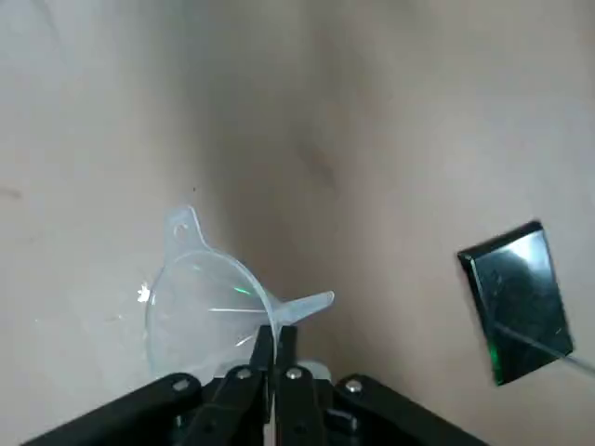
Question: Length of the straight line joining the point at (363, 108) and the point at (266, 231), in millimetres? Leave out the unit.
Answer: 201

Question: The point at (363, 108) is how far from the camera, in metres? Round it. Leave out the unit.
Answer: 0.46

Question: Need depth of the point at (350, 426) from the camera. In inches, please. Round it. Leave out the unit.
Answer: 4

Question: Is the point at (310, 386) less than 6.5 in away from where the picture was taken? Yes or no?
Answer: yes

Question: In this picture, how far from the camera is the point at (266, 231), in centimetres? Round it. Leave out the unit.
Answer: 45

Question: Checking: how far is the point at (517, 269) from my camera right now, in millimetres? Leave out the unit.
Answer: 495

